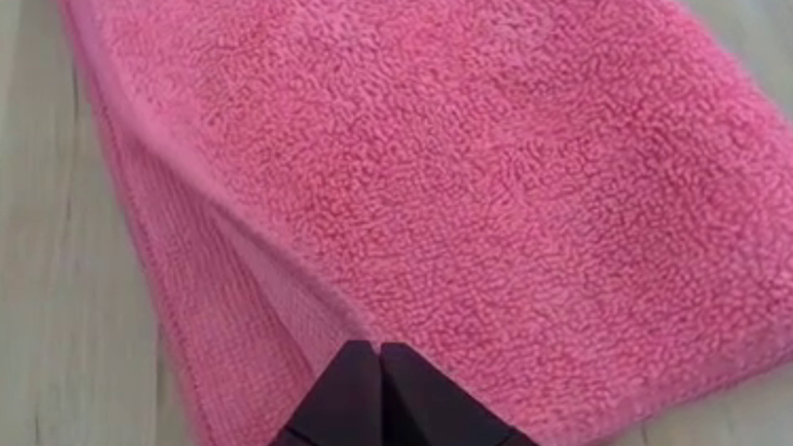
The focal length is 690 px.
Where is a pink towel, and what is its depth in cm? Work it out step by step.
Position in the image: (451, 155)
Edge pixels: (127, 213), (702, 27)
Apparent span = sqrt((702 - 127)**2 + (213 - 27)**2) = 604 px
True span ~ 15.0 cm
Depth = focal length * true span / apparent span = 690 * 15.0 / 604 = 17.1 cm
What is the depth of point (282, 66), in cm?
18.5
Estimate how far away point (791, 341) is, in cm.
13.7
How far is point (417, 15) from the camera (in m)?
0.19
